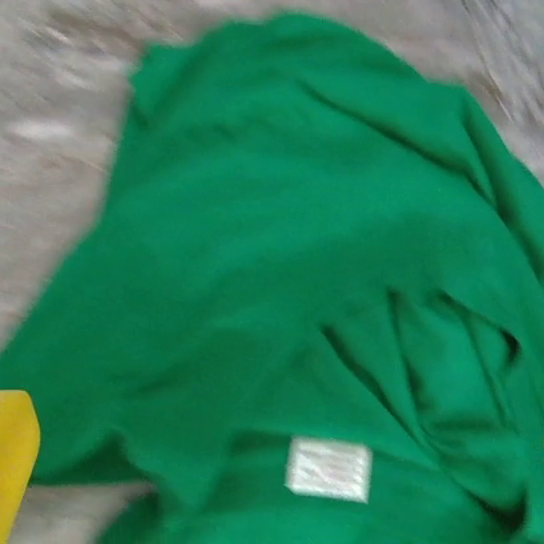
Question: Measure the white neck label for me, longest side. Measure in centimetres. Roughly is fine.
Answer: 3

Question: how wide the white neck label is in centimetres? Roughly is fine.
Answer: 2

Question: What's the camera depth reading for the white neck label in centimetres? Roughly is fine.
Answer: 21

